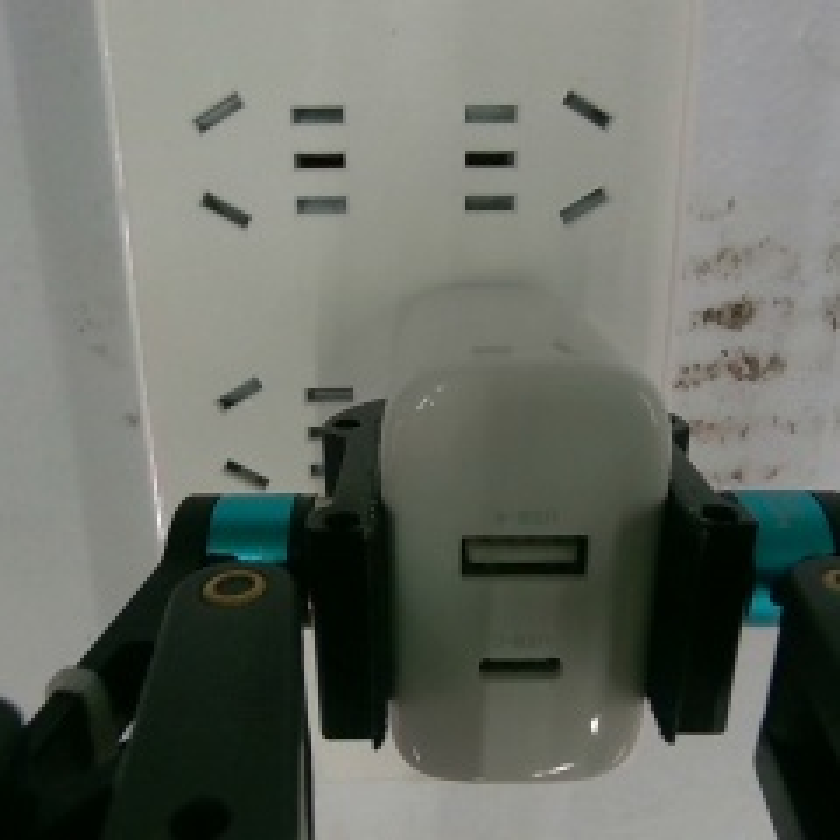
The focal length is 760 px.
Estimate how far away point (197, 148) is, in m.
0.113
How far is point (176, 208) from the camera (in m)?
0.115
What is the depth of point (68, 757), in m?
0.063
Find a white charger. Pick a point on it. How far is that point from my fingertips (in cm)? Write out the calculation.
Where the fingertips would meet: at (479, 463), depth ≈ 11.2 cm
White charger: at (526, 456), depth ≈ 8.0 cm
Ahead = object depth - fingertip depth = 8.0 - 11.2 = -3.2 cm
Right of the fingertips ≈ 0.3 cm
Down from the fingertips ≈ -0.3 cm
Total distance = √(ahead² + right² + down²) = √((-3.2)² + 0.3² + (-0.3)²) = 3.2 cm
